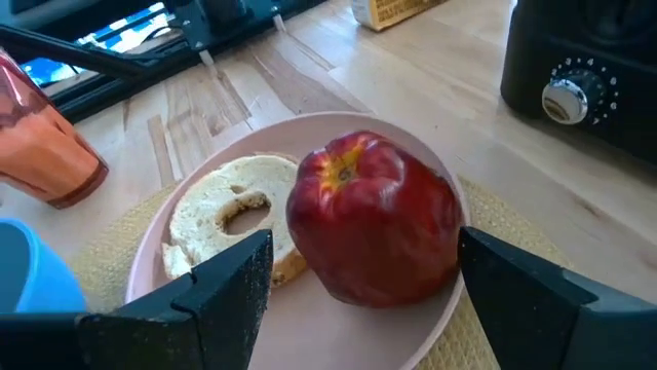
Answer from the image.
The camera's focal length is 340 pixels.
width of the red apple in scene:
64 millimeters
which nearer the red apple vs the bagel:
the red apple
